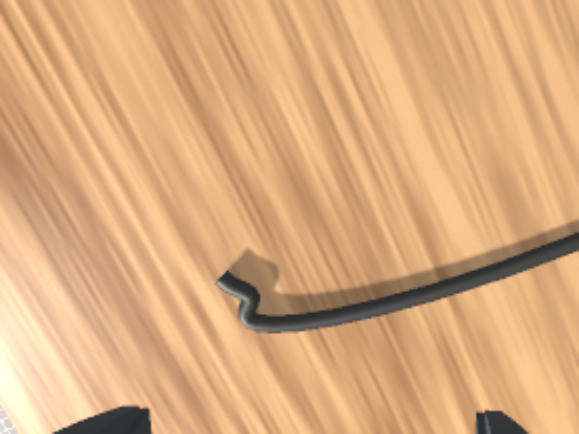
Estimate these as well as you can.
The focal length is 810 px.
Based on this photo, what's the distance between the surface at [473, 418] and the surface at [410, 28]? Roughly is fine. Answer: About 5 in.
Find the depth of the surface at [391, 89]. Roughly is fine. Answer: The camera is 9 in from the surface at [391, 89].
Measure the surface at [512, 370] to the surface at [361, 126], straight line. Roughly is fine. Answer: 4 in or so.
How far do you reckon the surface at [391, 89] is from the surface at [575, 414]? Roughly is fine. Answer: Around 5 in, point to point.
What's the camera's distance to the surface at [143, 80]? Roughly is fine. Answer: About 9 in from the camera.
